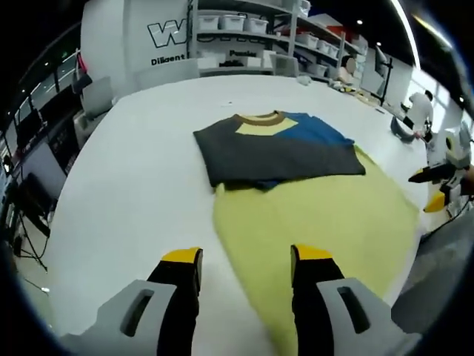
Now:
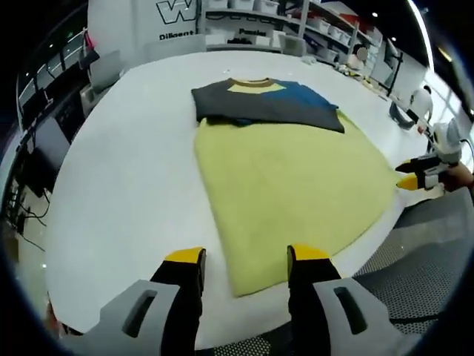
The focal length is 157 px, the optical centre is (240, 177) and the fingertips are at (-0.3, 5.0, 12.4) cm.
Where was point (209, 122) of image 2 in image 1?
[227, 188]
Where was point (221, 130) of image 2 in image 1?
[243, 197]
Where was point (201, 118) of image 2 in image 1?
[217, 182]
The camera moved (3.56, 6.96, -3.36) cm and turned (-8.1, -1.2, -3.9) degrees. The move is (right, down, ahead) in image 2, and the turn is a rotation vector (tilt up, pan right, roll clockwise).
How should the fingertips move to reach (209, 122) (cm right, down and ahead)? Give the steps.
Match in image 1: (227, 188)
Lens distortion: small
Without the rotation = (227, 188) rotated by (8.1, 1.2, 3.9) degrees = (230, 165)
Shift in y = 165 - 122 = 43 px
Pixels from centre = 165 - 177 = -12 px
Depth = (focal length * move down - pixels from centre * move ahead) / shift = (157 * 6.96 - (-12) * (-3.36)) / 43 = (1092.72 - 40.32) / 43 = 1052.4 / 43 = 24.5 cm
Right of the camera ≈ -5.1 cm
Down from the camera ≈ -9.0 cm
Offset = (right, down, depth) - fingertips = (-5.1, -9.0, 24.5) - (-0.3, 5.0, 12.4) = (-4.8, -14.0, 12.1) cm
Between the fingers? no
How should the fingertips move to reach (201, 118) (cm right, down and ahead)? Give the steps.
Match in image 1: (217, 182)
Lens distortion: too large to triangulate
Depth ≈ 23.5 cm
Right of the camera ≈ -6.2 cm
Down from the camera ≈ -9.5 cm
Offset = (right, down, depth) - fingertips = (-6.2, -9.5, 23.5) - (-0.3, 5.0, 12.4) = (-5.9, -14.5, 11.1) cm
Between the fingers? no
